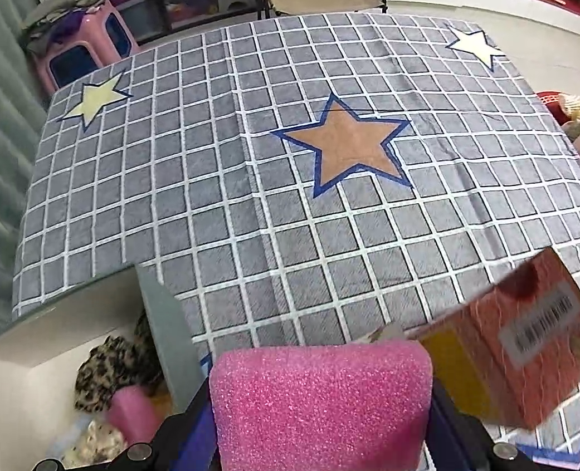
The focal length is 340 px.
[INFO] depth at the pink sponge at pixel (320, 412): 3.5 in
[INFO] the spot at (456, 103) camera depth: 15.9 in
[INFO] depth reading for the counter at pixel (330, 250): 12.5 in
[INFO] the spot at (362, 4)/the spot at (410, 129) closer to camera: the spot at (410, 129)
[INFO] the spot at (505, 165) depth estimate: 14.2 in
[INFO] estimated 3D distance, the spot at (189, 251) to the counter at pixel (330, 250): 5.3 in
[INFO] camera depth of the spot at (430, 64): 17.3 in
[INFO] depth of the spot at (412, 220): 12.9 in
